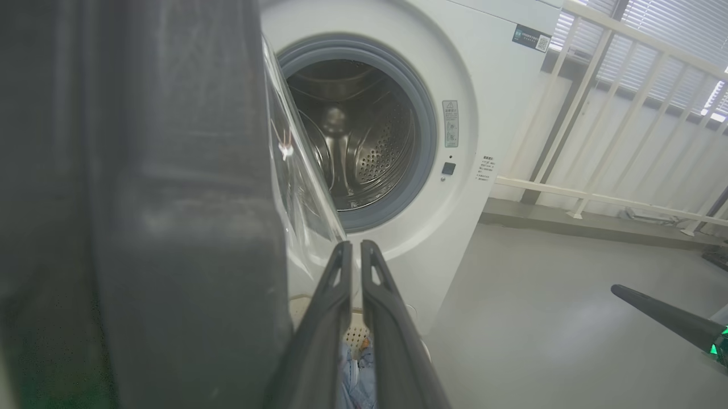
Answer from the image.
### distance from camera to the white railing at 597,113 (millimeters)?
1237 mm from the camera.

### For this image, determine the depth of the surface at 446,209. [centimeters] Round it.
I'd estimate 53 cm.

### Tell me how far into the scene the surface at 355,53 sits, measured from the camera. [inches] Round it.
I'd estimate 16 in.

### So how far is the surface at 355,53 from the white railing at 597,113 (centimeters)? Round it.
My estimate is 136 cm.

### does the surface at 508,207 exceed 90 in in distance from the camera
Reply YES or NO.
NO

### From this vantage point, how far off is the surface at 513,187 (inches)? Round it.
59 in from the camera.

